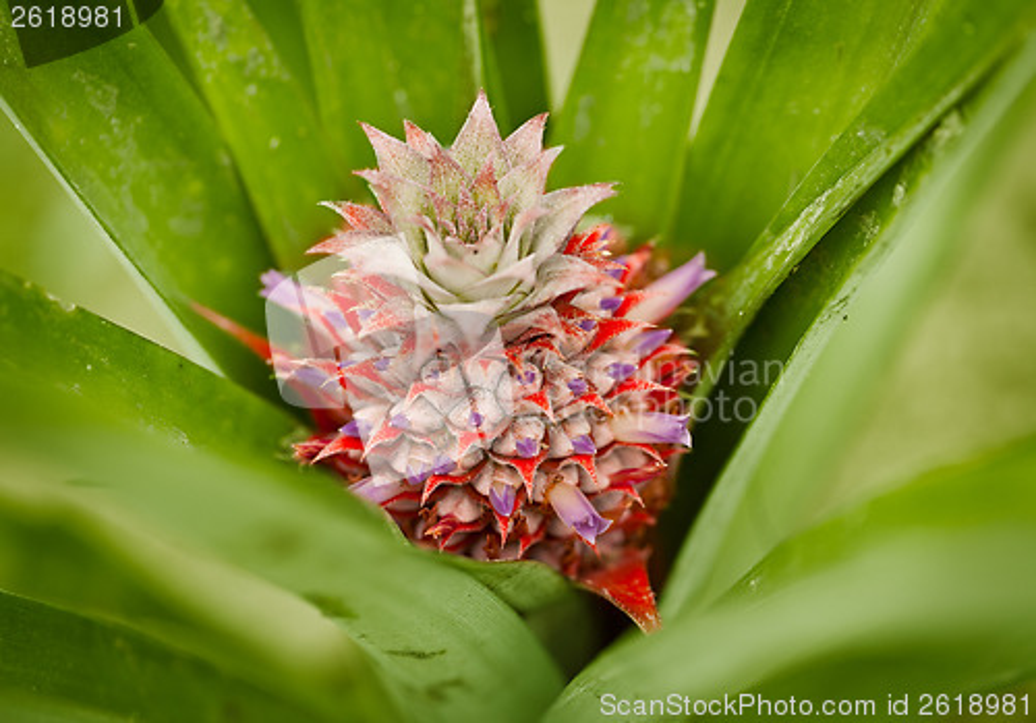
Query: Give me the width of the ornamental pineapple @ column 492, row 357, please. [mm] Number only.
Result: 80
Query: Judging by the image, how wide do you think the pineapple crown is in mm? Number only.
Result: 43
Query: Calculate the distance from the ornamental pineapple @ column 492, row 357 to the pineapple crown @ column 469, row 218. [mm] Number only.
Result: 25
